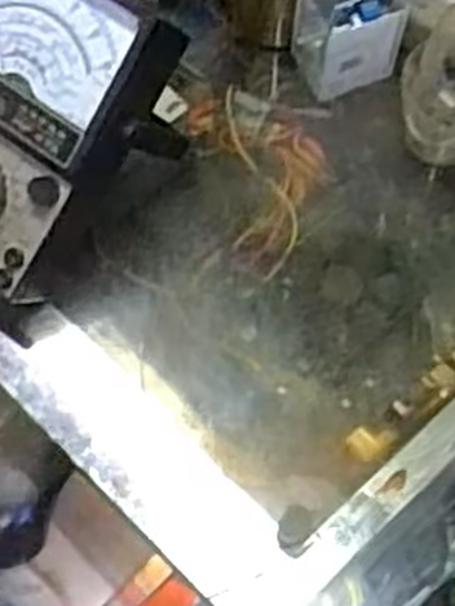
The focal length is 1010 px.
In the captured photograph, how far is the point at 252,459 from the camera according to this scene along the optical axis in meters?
0.561

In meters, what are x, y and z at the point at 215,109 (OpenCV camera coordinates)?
(-0.009, -0.130, 0.725)

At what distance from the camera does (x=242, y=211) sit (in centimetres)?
71.3

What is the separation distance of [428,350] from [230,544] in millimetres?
241

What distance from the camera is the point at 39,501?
643mm

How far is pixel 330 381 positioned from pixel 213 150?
0.610ft

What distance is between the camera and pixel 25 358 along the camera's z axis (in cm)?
57.7

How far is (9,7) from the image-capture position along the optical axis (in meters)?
0.551

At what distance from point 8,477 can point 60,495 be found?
0.035 m

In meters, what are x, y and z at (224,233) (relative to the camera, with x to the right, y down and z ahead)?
(-0.003, -0.047, 0.720)

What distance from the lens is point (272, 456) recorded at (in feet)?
1.841

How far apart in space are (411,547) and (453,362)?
12.9 cm

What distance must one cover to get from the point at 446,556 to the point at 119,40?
400 mm

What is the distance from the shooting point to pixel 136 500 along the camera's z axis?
1.800 feet

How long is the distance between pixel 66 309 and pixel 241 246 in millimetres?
154

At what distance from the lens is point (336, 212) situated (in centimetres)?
70.5

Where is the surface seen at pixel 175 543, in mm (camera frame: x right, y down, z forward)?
(-28, 130, 537)

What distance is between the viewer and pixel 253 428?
569 mm
